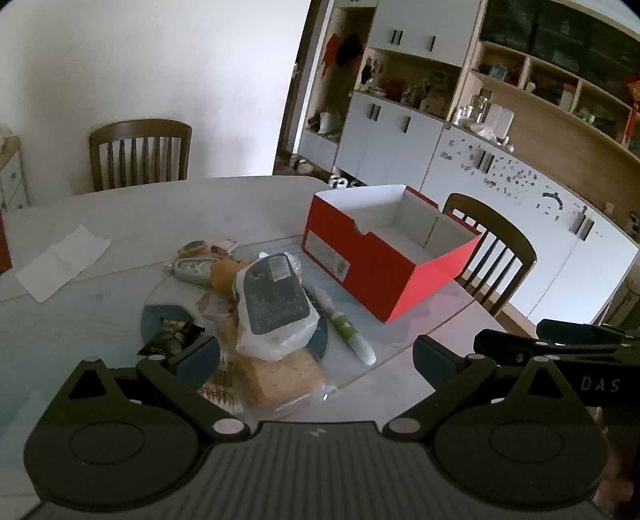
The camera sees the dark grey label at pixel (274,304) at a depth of 28.3 centimeters.
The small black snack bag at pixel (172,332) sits 28.8 centimeters from the camera.
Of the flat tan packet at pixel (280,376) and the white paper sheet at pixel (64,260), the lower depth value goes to the flat tan packet.
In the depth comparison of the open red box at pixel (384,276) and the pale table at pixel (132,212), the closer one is the open red box.
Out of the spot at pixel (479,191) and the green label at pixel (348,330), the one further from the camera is the spot at pixel (479,191).
